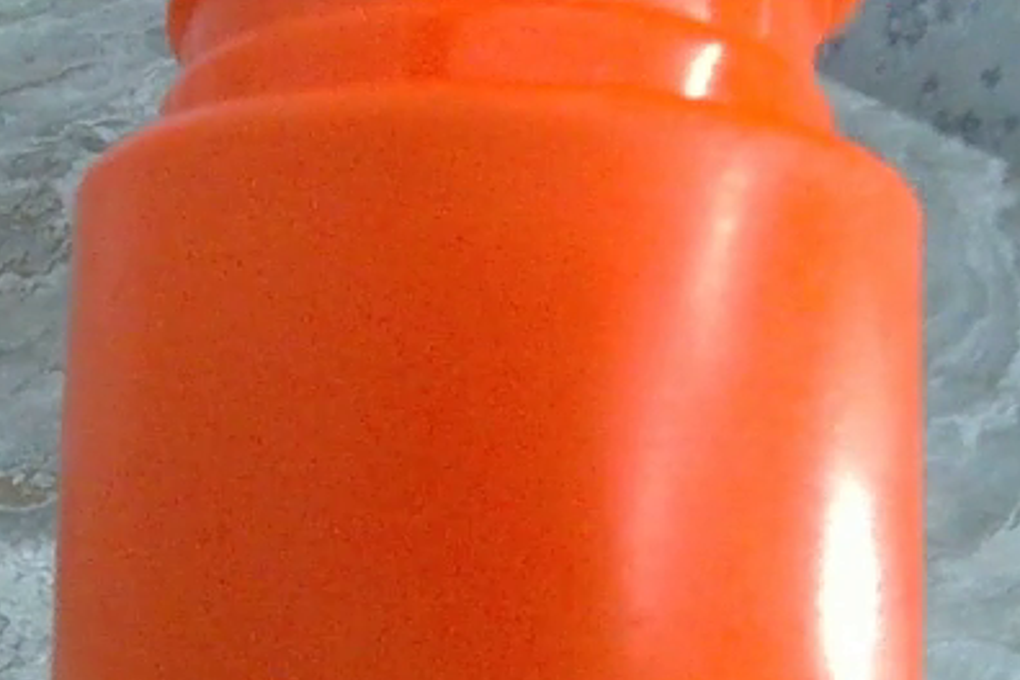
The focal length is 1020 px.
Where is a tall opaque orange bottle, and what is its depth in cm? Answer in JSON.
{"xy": [488, 647], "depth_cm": 4.8}
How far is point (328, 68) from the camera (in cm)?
5.4
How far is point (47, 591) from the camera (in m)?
0.270
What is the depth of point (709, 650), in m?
0.050
